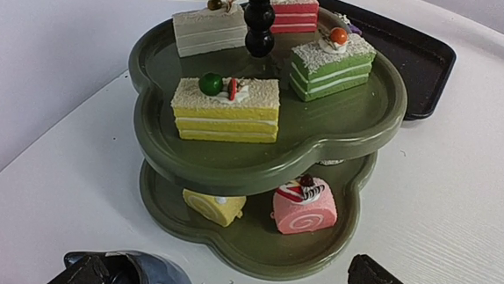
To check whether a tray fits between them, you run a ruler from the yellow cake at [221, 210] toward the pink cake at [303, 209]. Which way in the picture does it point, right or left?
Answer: Right
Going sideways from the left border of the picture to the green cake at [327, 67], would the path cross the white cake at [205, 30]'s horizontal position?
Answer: Yes
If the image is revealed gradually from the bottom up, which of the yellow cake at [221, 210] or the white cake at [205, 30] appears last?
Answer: The white cake
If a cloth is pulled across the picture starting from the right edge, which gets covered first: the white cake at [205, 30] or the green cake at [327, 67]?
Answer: The green cake
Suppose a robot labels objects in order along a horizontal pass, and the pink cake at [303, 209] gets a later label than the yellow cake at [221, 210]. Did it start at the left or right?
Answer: Left
